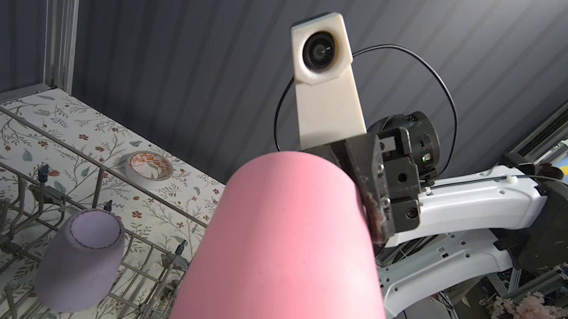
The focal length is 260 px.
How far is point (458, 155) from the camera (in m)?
0.612
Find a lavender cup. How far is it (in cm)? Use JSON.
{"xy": [81, 259], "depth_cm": 25.1}
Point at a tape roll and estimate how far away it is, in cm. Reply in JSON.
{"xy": [150, 168], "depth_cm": 57.2}
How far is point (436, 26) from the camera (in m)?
0.490
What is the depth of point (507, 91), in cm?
53.3
